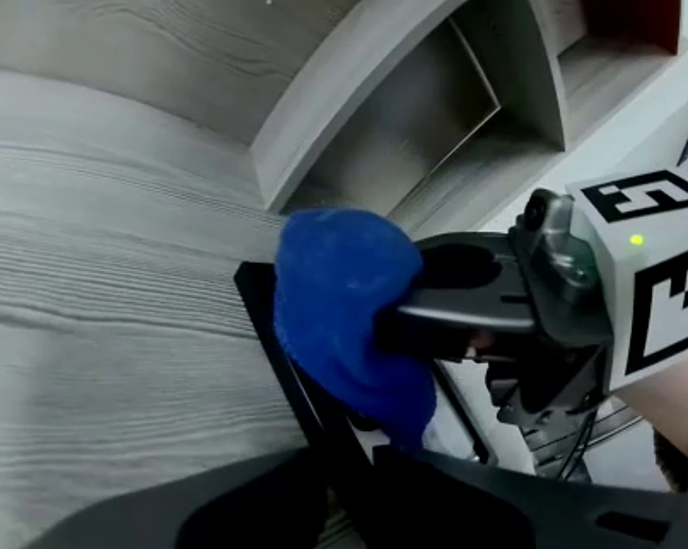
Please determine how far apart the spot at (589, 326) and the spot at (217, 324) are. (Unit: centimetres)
15.8 cm
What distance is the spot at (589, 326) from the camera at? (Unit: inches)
3.0 in
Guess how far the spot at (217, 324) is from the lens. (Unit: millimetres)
109 mm
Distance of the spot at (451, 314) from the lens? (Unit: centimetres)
10.2 cm
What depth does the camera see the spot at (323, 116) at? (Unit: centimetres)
18.2 cm
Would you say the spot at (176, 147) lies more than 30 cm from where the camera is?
no
